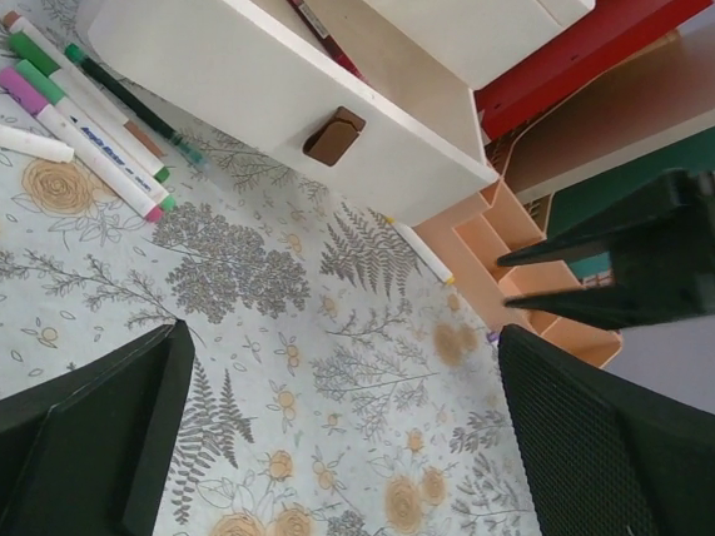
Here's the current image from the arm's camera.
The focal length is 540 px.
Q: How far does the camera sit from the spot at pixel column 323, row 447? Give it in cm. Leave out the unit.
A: 37.9
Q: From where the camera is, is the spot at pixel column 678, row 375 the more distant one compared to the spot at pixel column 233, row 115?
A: Yes
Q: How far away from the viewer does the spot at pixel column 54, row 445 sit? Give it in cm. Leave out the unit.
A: 8.0
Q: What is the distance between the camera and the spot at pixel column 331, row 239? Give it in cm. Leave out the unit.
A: 47.4
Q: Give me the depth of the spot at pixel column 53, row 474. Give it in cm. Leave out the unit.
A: 8.0
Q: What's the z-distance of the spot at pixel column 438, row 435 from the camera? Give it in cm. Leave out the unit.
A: 47.2
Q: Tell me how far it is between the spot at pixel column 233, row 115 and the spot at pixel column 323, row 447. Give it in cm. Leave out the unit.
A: 23.0
